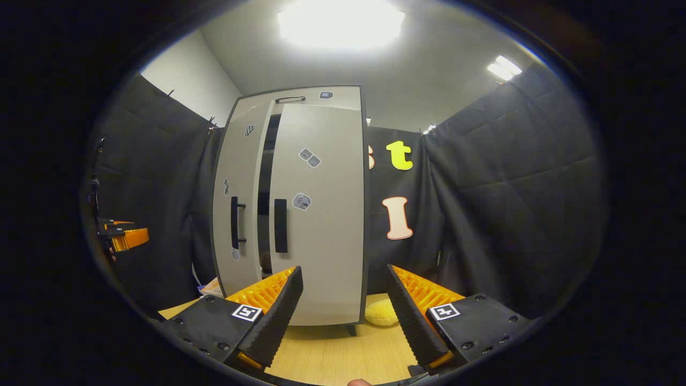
[request] From the camera's point of view, is the spot at pixel (x=390, y=111) or the pale cabinet at pixel (x=316, y=214) farther away?
[reply] spot at pixel (x=390, y=111)
[request] From the camera's point of view, is the spot at pixel (x=374, y=158) or the spot at pixel (x=274, y=198) farther away?
[reply] spot at pixel (x=374, y=158)
[request] From the camera's point of view, is the spot at pixel (x=198, y=184) or the spot at pixel (x=380, y=135) farther away?
[reply] spot at pixel (x=380, y=135)
[request] What's the depth of the spot at pixel (x=405, y=209) in this frame? In metres, please. Just the number.
[reply] 1.18
